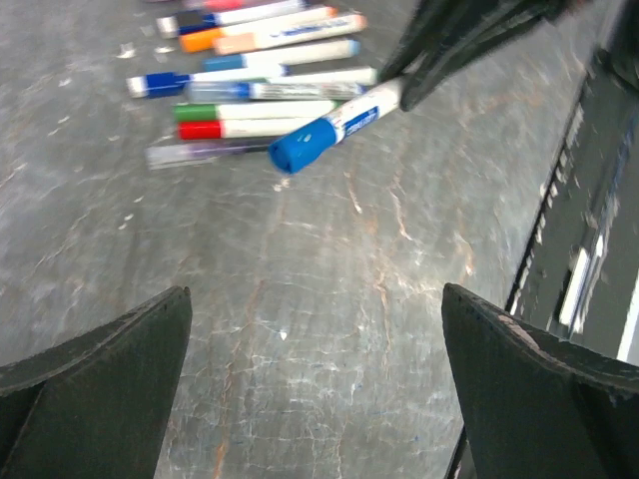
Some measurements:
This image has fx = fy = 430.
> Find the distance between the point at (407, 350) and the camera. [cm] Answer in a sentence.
Along the camera's viewing axis, the point at (407, 350) is 32.8 cm out.
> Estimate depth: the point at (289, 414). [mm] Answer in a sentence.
From where the picture was taken, the point at (289, 414) is about 298 mm away.
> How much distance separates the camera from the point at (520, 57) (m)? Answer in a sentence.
The point at (520, 57) lies at roughly 0.399 m from the camera.
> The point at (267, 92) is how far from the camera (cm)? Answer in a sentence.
The point at (267, 92) sits 30.7 cm from the camera.
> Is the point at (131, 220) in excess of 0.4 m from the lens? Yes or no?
No.
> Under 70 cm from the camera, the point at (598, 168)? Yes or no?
Yes.
